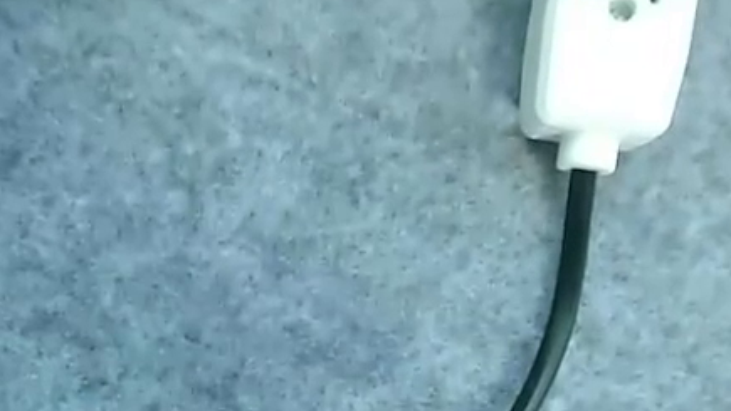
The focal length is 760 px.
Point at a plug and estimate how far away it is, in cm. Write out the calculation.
Pixel: (610, 29)
Opposite edges: (529, 20), (690, 46)
Span in the image = sqrt((690 - 529)^2 + (46 - 20)^2) = 163 px
Actual span ≈ 3.1 cm
Depth = focal length * actual span / span in the image = 760 * 3.1 / 163 = 14.5 cm
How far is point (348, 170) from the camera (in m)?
0.164
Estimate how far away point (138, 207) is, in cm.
16.0
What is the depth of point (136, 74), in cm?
16.5
